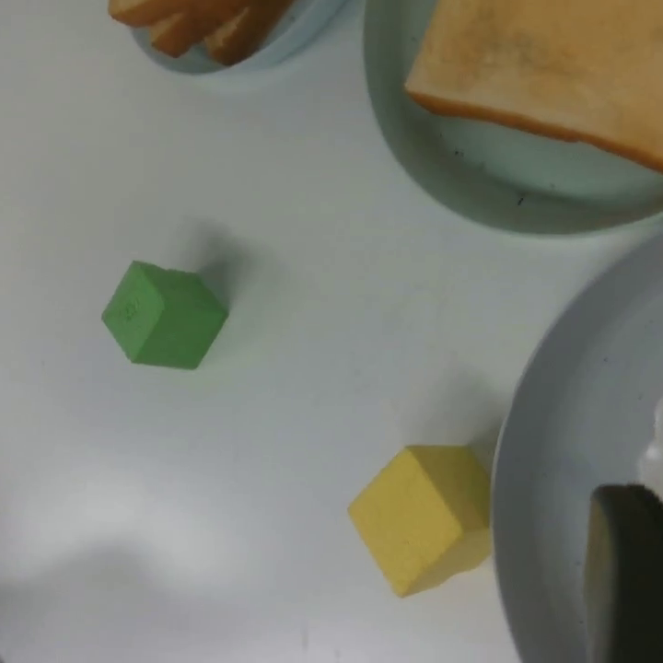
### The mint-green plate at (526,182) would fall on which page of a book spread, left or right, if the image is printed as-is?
right

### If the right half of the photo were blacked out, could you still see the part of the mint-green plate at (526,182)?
no

